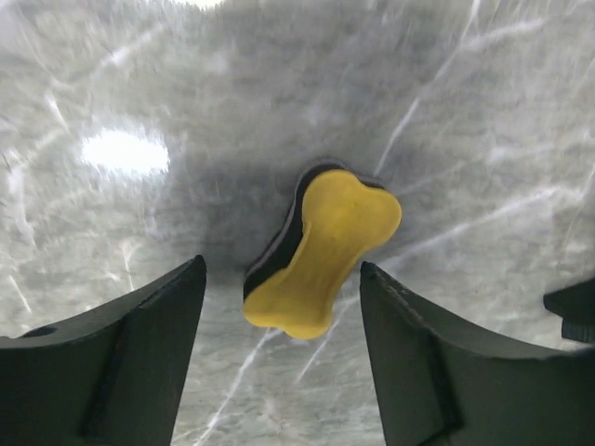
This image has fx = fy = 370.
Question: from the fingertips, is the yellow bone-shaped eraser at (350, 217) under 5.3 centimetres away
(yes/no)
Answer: yes

